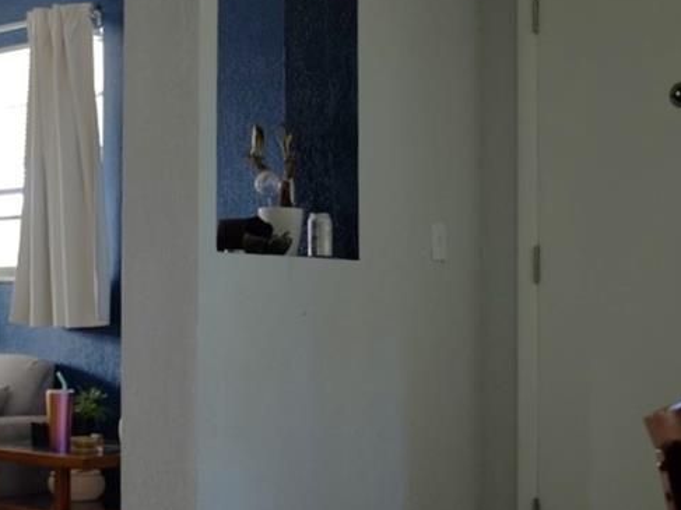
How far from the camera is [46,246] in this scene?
18.6ft

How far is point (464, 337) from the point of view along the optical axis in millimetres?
4800

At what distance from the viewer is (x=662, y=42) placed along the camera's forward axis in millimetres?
4521

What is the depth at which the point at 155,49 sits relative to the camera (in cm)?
397

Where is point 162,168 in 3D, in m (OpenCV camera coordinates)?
(-0.47, -0.23, 3.95)

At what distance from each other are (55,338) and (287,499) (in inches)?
79.0

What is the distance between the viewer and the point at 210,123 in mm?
3899

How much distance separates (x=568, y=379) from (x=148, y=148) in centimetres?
155

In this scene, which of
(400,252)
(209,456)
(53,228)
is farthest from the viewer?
(53,228)

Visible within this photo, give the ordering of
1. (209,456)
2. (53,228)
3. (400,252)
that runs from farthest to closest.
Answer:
(53,228)
(400,252)
(209,456)

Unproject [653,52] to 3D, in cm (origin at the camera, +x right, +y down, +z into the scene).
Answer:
(93, -60, 453)

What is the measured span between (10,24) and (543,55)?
238 cm

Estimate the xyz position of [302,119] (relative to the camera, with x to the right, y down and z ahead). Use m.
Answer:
(-0.11, -0.40, 4.34)

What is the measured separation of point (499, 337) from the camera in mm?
4819

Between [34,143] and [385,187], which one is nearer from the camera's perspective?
[385,187]

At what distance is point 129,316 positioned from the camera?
4.00 meters

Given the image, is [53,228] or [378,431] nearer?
[378,431]

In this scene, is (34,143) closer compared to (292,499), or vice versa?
(292,499)

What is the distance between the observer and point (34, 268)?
18.6 ft

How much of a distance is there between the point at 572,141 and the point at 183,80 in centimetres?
138

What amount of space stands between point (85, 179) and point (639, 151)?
2151mm

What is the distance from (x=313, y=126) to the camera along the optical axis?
436 centimetres

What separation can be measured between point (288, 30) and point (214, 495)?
138cm
